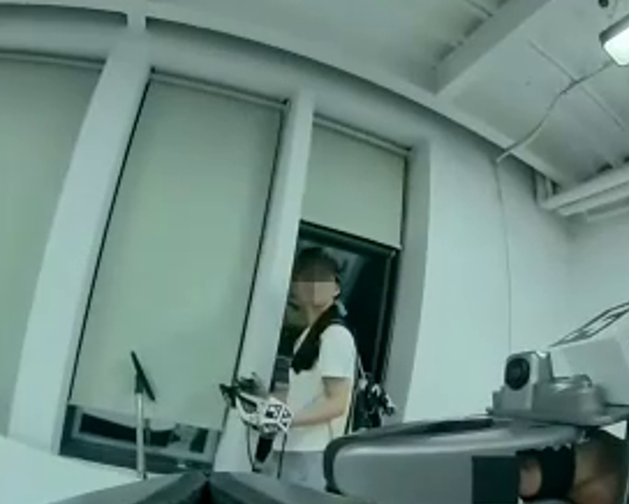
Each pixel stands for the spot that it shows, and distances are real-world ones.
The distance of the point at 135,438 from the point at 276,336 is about 0.8 metres.
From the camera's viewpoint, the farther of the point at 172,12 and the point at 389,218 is the point at 389,218.
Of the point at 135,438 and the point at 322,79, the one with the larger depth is the point at 322,79.
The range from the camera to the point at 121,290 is 1.5 metres.
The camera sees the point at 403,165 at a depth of 2.5 metres.
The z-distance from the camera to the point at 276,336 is 1.6 metres.
